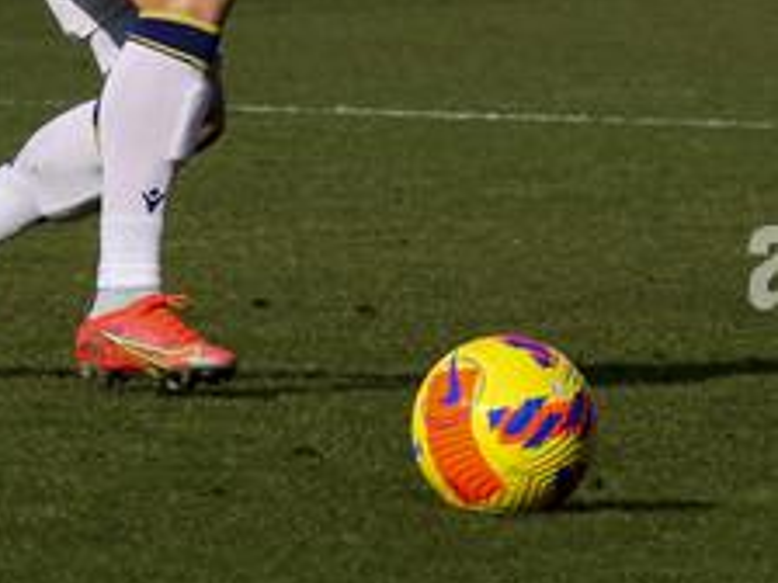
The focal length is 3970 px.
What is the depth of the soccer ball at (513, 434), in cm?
612.9
